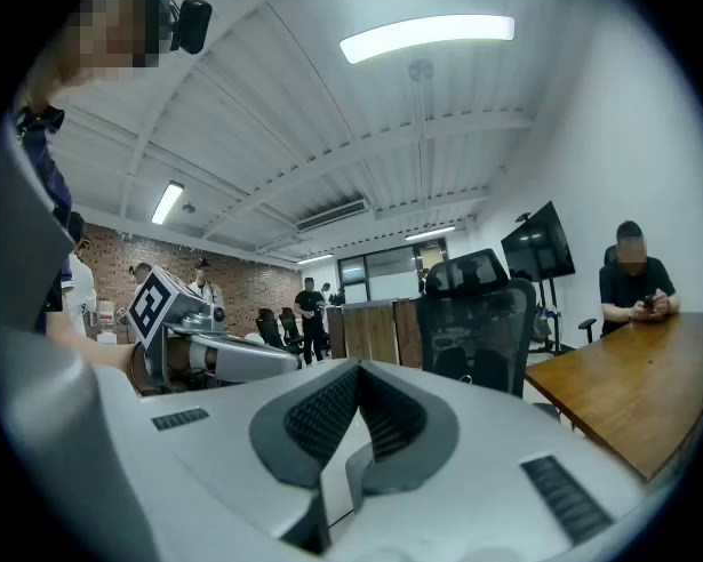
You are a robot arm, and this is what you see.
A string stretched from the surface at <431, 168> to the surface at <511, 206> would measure 56.8 inches.
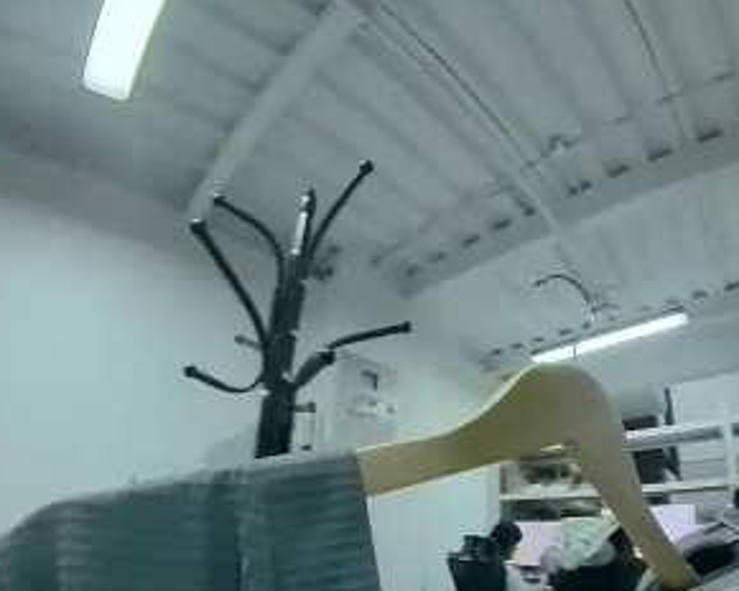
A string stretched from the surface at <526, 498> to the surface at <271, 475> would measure 130.2 inches.
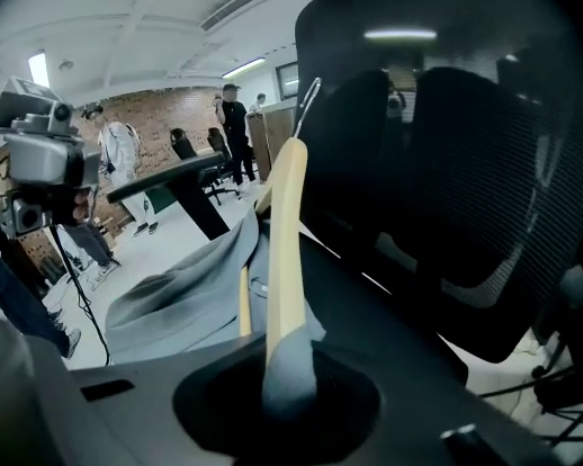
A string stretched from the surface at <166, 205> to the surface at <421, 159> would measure 137.7 inches.
